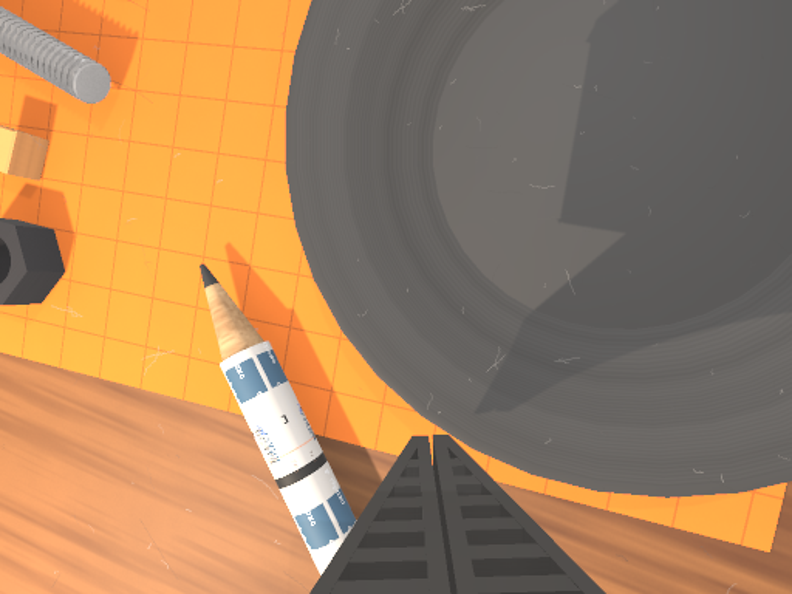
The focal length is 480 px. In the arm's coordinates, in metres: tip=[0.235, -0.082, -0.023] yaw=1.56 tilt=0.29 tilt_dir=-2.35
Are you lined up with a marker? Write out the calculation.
Marker: pixel (280, 427)
Going straight down, the gripper lands at: (447, 415)
Offset right in the picture ≈ -0.055 m
Offset up in the picture ≈ -0.001 m
Picture right, in the arm's axes = (cos(yaw), sin(yaw)) = (cos(1.56), sin(1.56)) = (0.011, 1.000)
Picture up, in the arm's axes = (-sin(yaw), cos(yaw)) = (-1.000, 0.011)
Move = offset right · picture right + offset up · picture up = -0.055 · (0.011, 1.000) + (-0.001) · (-1.000, 0.011) = (0.000, -0.055) m
New position = tip + move = (0.235, -0.082) + (0.000, -0.055) = (0.235, -0.137) m
Distance to move = √(0.000² + (-0.055)²) = 0.055 m
Lined up (within 0.02 m)? 0.055 ≥ 0.02, so no
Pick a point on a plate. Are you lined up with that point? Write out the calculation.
Plate: pixel (560, 226)
Going straight down, the gripper lands at: (447, 415)
Offset right in the picture ≈ 0.038 m
Offset up in the picture ≈ 0.063 m
Picture right, in the arm's axes = (cos(yaw), sin(yaw)) = (cos(1.56), sin(1.56)) = (0.011, 1.000)
Picture up, in the arm's axes = (-sin(yaw), cos(yaw)) = (-1.000, 0.011)
Move = offset right · picture right + offset up · picture up = 0.038 · (0.011, 1.000) + 0.063 · (-1.000, 0.011) = (-0.063, 0.039) m
New position = tip + move = (0.235, -0.082) + (-0.063, 0.039) = (0.172, -0.043) m
Distance to move = √((-0.063)² + 0.039²) = 0.074 m
Lined up (within 0.02 m)? 0.074 ≥ 0.02, so no
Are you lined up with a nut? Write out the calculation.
Nut: pixel (28, 262)
Going straight down, the gripper lands at: (447, 415)
Offset right in the picture ≈ -0.160 m
Offset up in the picture ≈ 0.059 m
Picture right, in the arm's axes = (cos(yaw), sin(yaw)) = (cos(1.56), sin(1.56)) = (0.011, 1.000)
Picture up, in the arm's axes = (-sin(yaw), cos(yaw)) = (-1.000, 0.011)
Move = offset right · picture right + offset up · picture up = -0.160 · (0.011, 1.000) + 0.059 · (-1.000, 0.011) = (-0.061, -0.159) m
New position = tip + move = (0.235, -0.082) + (-0.061, -0.159) = (0.174, -0.241) m
Distance to move = √((-0.061)² + (-0.159)²) = 0.170 m
Lined up (within 0.02 m)? 0.170 ≥ 0.02, so no
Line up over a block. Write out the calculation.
Block: pixel (22, 153)
Going straight down, the gripper lands at: (447, 415)
Offset right in the picture ≈ -0.165 m
Offset up in the picture ≈ 0.102 m
Picture right, in the arm's axes = (cos(yaw), sin(yaw)) = (cos(1.56), sin(1.56)) = (0.011, 1.000)
Picture up, in the arm's axes = (-sin(yaw), cos(yaw)) = (-1.000, 0.011)
Move = offset right · picture right + offset up · picture up = -0.165 · (0.011, 1.000) + 0.102 · (-1.000, 0.011) = (-0.104, -0.164) m
New position = tip + move = (0.235, -0.082) + (-0.104, -0.164) = (0.131, -0.246) m
Distance to move = √((-0.104)² + (-0.164)²) = 0.194 m
Already lined up (within 0.02 m)? 0.194 ≥ 0.02, so no
